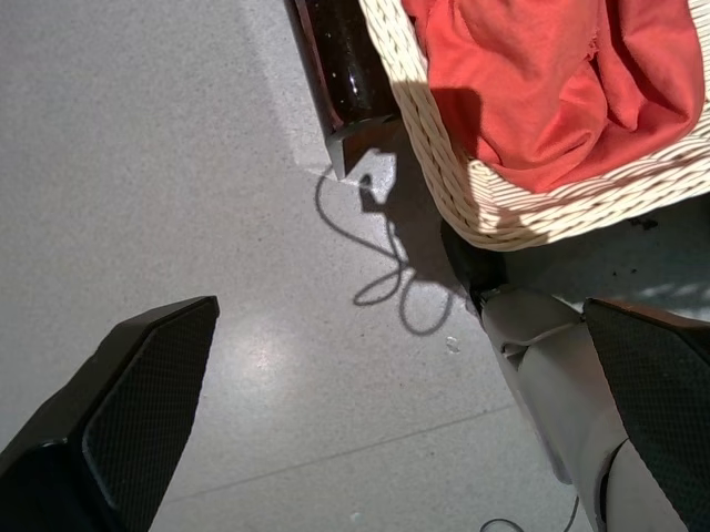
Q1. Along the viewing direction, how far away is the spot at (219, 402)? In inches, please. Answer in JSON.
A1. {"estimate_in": 25.9}

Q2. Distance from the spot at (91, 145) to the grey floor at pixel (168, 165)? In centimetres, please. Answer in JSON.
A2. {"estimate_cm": 12.4}

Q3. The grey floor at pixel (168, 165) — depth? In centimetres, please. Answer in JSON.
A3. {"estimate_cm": 60.2}

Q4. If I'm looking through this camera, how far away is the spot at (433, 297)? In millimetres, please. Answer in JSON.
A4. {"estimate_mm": 570}

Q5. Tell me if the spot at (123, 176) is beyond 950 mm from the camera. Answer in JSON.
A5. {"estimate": false}

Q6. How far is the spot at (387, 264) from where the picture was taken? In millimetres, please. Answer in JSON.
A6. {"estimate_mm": 572}

